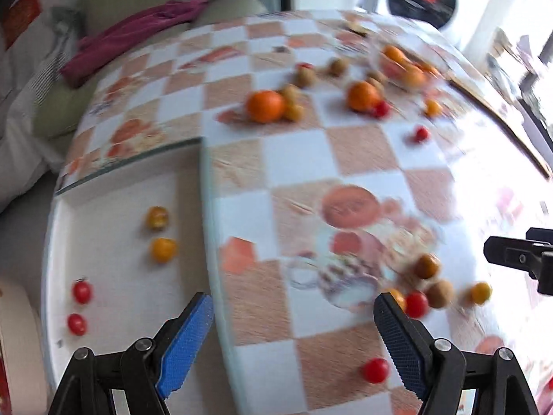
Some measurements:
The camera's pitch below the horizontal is 64 degrees.
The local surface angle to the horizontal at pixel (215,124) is 0 degrees.
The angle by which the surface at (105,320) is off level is 1 degree.
